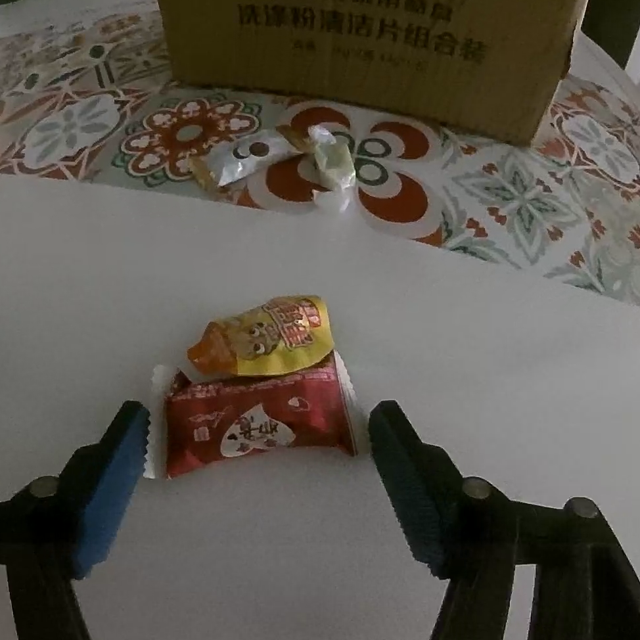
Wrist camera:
true distance the crinkly red packet at (215,420) to the candy at (284,335):
3.2 cm
the crinkly red packet depth from viewpoint:
10.8 cm
the candy at (284,335) maximum length:
4.4 cm
